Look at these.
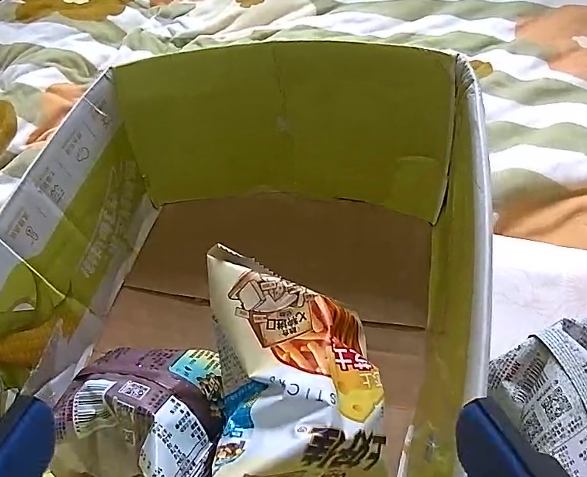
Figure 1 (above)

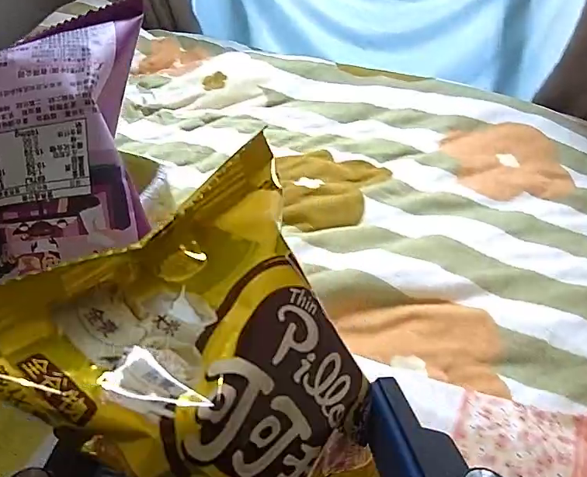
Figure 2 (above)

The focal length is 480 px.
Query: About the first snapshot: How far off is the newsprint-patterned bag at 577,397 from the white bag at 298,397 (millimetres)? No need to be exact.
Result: about 139 millimetres
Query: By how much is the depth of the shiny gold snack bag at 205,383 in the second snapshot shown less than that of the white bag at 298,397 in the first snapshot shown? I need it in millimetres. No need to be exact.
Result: 104 millimetres
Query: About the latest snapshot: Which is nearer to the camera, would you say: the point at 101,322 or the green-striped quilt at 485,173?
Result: the point at 101,322
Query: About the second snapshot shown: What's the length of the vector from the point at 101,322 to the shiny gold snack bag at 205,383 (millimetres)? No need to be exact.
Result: about 22 millimetres
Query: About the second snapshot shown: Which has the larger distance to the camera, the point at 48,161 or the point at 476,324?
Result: the point at 476,324
